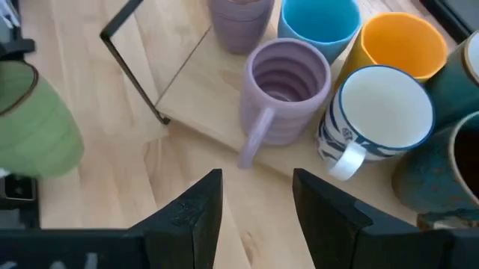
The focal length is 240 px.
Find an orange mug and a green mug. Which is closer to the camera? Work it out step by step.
Orange mug: pixel (400, 42), depth ≈ 28.6 cm
Green mug: pixel (40, 137), depth ≈ 22.2 cm
Compare the depths: 22.2 < 28.6
Closer: green mug
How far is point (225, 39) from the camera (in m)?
0.32
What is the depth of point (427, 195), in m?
0.20
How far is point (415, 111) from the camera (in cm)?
21.4
